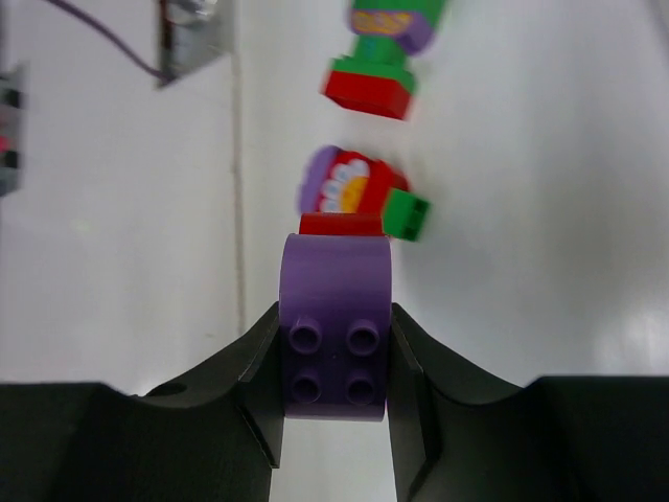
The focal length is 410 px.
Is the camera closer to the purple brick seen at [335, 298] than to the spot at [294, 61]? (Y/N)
Y

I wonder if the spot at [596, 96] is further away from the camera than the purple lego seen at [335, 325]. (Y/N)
Y

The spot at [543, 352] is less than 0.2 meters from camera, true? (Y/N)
N

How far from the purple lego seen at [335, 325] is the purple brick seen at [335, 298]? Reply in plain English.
It comes to 0.008 meters.

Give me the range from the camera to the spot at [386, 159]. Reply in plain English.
The spot at [386, 159] sits about 0.322 meters away.

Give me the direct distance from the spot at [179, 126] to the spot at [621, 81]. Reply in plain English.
Looks like 0.414 meters.

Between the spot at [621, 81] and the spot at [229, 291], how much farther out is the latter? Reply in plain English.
Around 0.160 meters deeper.

